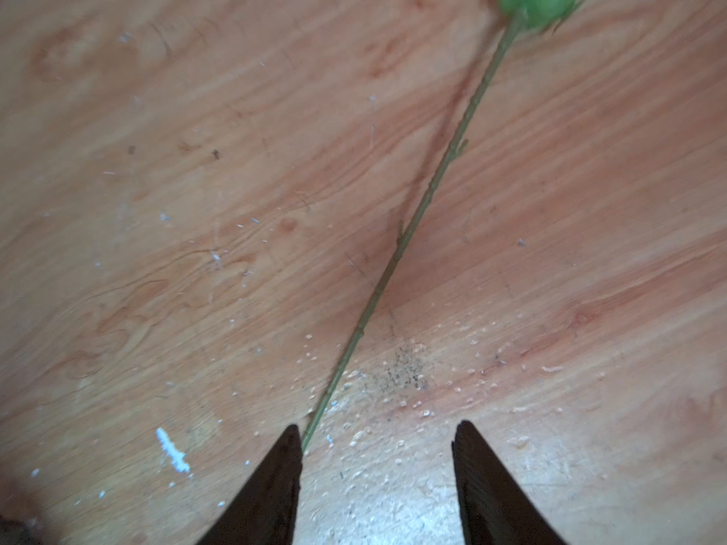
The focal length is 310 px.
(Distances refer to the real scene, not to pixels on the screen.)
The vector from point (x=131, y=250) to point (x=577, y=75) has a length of 271mm.
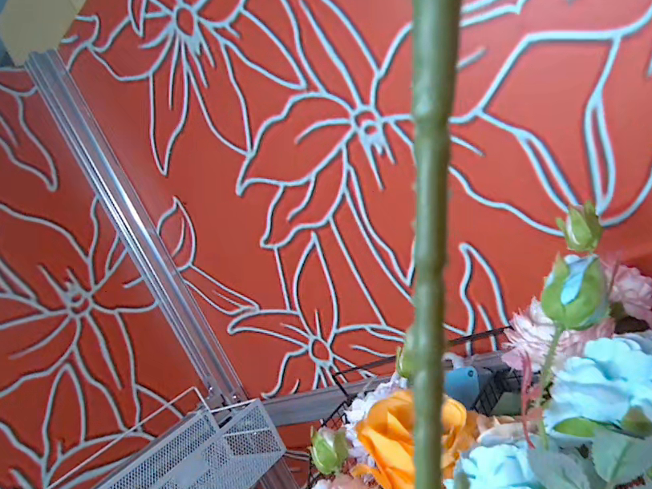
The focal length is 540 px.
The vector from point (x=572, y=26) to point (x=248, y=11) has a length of 332mm.
